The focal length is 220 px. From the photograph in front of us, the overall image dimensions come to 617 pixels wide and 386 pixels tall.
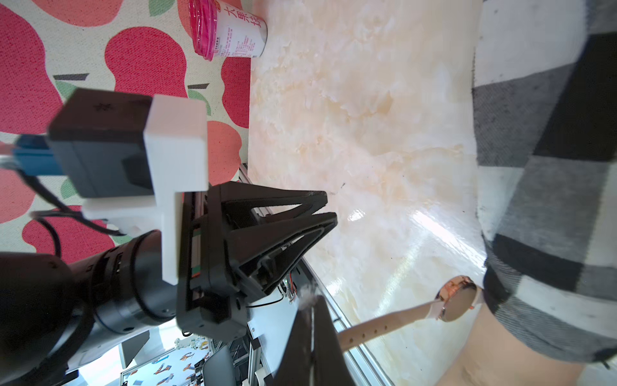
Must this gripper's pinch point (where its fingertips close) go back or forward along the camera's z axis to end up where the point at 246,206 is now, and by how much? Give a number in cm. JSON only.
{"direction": "forward", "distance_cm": 5.5}

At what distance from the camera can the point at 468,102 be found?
15.6 cm

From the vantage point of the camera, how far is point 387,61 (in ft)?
0.666

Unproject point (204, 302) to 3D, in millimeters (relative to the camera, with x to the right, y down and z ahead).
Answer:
(-54, 55, 113)

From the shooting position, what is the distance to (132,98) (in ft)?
0.273

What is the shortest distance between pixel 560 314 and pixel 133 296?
215 mm

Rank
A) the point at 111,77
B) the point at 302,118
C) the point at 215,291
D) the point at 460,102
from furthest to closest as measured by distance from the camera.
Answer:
the point at 111,77 → the point at 302,118 → the point at 460,102 → the point at 215,291

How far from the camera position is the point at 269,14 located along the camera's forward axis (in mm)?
368

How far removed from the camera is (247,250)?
0.402 feet

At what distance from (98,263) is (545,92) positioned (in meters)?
0.246

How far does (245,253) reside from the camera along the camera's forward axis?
0.121 m

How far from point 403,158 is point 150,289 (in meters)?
0.214

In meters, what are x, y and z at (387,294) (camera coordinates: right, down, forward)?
(0.090, 0.110, 0.244)

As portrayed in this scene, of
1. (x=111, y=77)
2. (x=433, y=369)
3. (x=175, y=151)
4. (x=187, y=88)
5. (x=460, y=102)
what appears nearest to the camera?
(x=175, y=151)

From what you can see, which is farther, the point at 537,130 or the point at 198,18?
the point at 198,18

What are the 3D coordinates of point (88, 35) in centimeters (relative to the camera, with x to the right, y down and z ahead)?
(-39.0, -25.5, 38.3)

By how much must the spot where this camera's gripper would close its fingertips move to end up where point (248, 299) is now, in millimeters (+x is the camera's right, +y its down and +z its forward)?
(-39, 15, 44)

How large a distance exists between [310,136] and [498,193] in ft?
0.788

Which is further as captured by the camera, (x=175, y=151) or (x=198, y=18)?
(x=198, y=18)

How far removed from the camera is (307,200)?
16.0 cm

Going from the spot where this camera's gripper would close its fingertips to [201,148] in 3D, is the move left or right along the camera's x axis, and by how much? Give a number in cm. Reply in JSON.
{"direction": "left", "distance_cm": 4.0}

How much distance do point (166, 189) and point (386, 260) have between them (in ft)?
0.723

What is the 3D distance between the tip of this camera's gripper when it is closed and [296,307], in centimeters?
38.8

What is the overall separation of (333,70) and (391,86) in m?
0.087

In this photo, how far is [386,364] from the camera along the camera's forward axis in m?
0.262

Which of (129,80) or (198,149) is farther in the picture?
(129,80)

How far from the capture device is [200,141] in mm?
79
